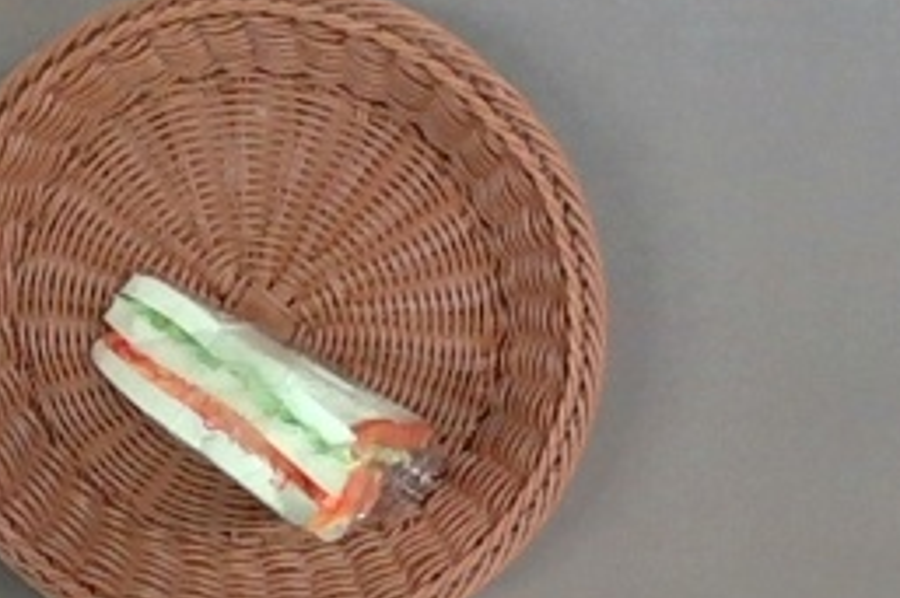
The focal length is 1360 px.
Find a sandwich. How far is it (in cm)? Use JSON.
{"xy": [250, 410], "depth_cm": 53.5}
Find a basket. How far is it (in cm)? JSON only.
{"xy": [33, 127], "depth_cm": 56.6}
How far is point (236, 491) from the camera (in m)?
0.630
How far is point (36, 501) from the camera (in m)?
0.611
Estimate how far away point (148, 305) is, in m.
0.576
